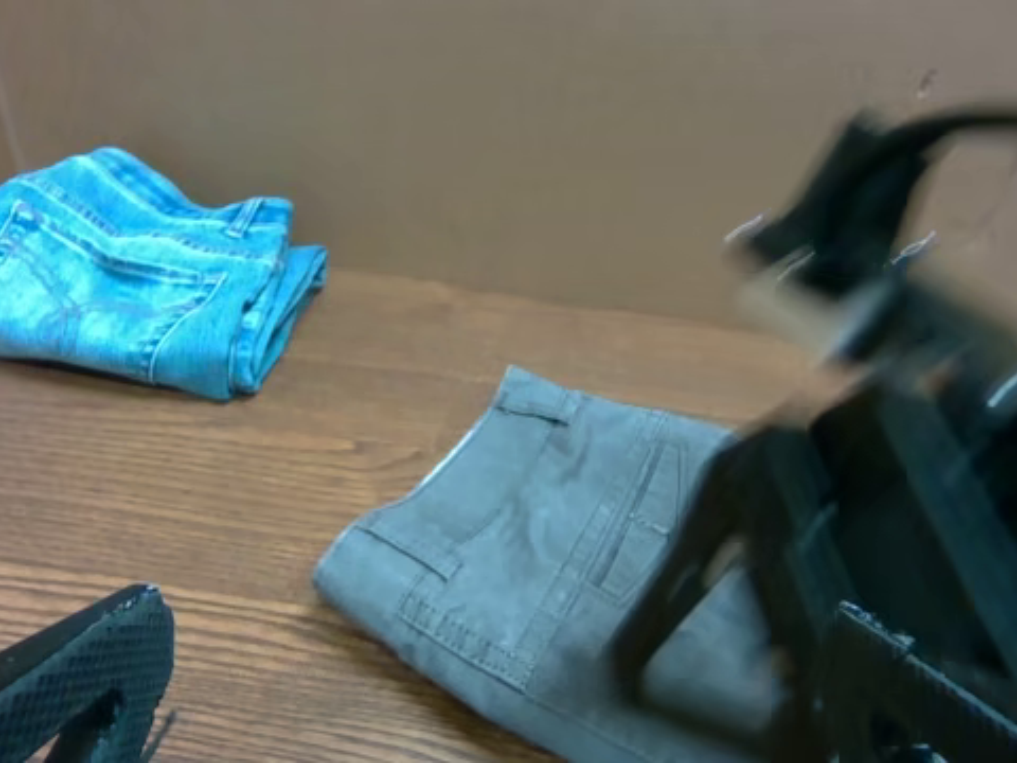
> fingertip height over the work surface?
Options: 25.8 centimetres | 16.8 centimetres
16.8 centimetres
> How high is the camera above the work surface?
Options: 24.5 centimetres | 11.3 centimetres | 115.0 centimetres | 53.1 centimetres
24.5 centimetres
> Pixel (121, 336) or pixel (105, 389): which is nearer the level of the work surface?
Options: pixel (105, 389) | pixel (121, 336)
pixel (105, 389)
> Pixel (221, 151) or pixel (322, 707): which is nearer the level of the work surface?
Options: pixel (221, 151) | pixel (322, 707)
pixel (322, 707)
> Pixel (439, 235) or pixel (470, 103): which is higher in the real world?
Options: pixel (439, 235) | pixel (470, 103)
pixel (470, 103)
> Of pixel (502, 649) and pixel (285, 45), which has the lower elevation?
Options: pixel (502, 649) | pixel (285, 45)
pixel (502, 649)
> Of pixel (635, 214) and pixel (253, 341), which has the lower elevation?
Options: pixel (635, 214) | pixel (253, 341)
pixel (253, 341)
